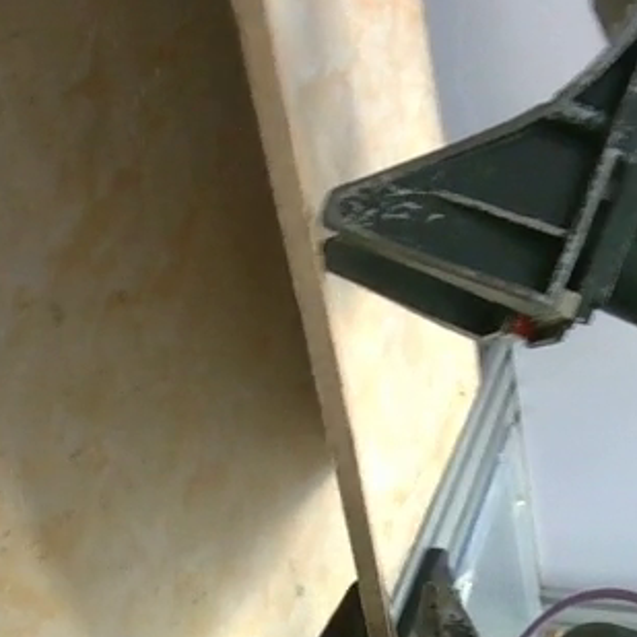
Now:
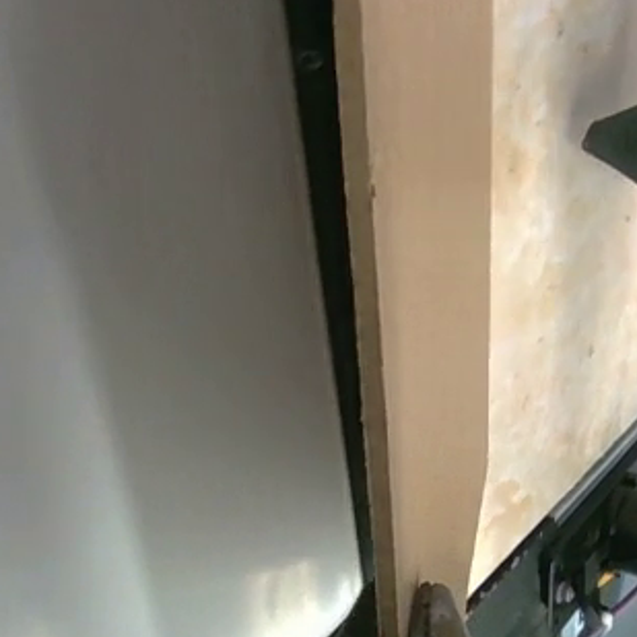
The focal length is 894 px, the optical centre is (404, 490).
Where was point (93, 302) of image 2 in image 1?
out of view
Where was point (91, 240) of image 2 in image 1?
out of view
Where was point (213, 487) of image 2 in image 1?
out of view
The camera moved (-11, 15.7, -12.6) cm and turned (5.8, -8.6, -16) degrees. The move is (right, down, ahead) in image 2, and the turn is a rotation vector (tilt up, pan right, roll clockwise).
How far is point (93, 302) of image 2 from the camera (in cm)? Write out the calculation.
Match in image 1: out of view, so can't triangulate
Estimated depth ≈ 22.1 cm
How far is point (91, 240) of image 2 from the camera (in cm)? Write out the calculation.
Match in image 1: out of view, so can't triangulate
Estimated depth ≈ 21.6 cm
